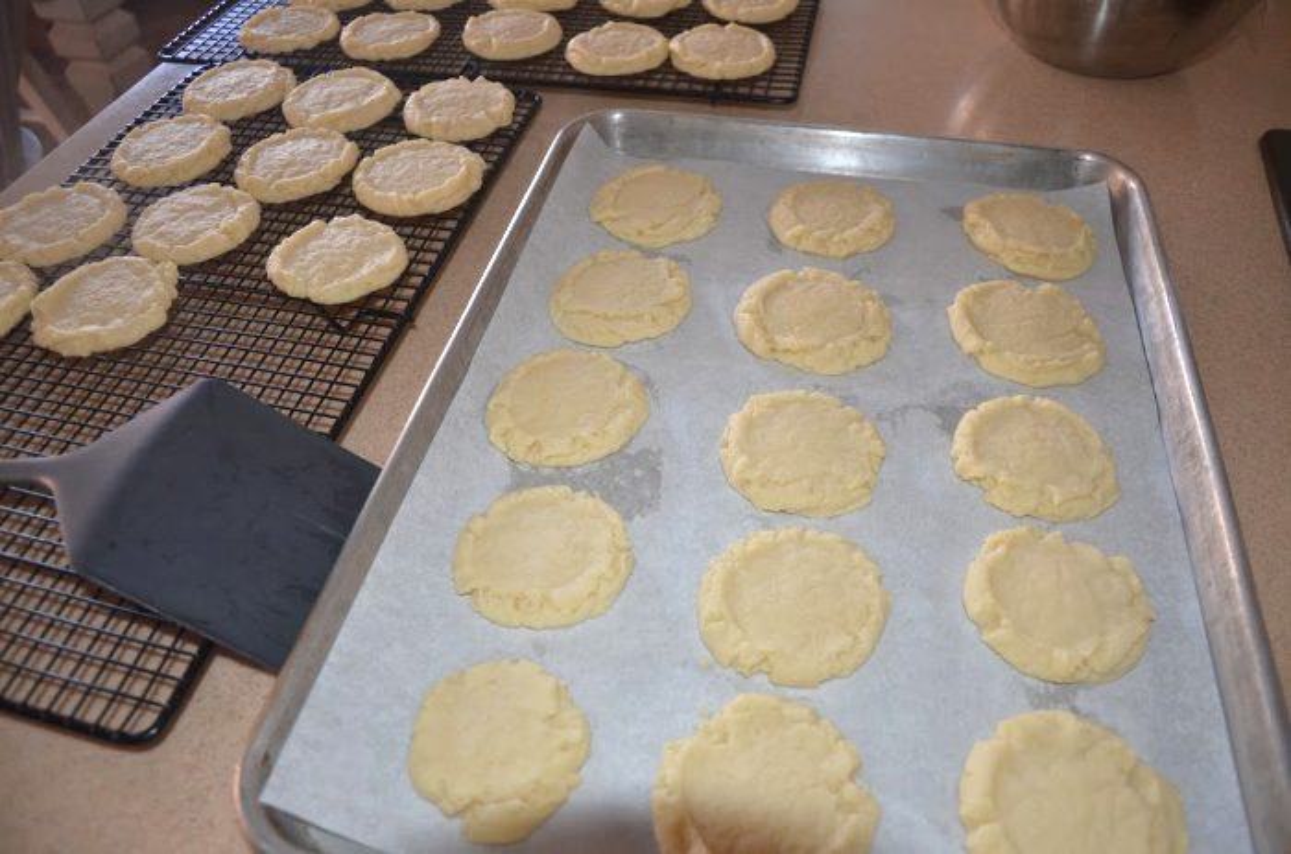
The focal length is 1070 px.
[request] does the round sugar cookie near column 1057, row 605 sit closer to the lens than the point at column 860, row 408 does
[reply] yes
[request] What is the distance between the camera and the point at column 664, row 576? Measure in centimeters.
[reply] 40.9
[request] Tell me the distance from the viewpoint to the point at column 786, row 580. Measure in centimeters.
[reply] 40.4
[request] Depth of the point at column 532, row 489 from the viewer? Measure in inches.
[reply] 17.0
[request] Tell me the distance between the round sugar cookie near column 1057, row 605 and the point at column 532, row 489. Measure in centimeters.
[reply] 20.3
